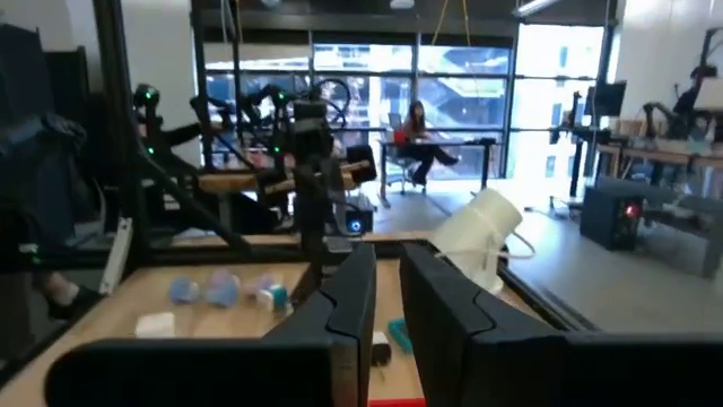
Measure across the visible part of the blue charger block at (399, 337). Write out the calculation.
Physical size ≈ 5.0 cm
Edge pixels: (395, 320), (404, 353)
Apparent size = sqrt((404 - 395)^2 + (353 - 320)^2) = 34 px
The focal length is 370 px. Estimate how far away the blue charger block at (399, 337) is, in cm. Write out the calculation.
Distance = focal length * physical size / apparent size = 370 * 5.0 / 34 = 54.4 cm
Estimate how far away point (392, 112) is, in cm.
461.1
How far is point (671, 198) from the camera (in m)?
2.870
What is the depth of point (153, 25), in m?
3.296
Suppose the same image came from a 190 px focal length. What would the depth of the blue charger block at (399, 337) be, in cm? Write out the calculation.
Distance = focal length * physical size / apparent size = 190 * 5.0 / 34 = 27.9 cm
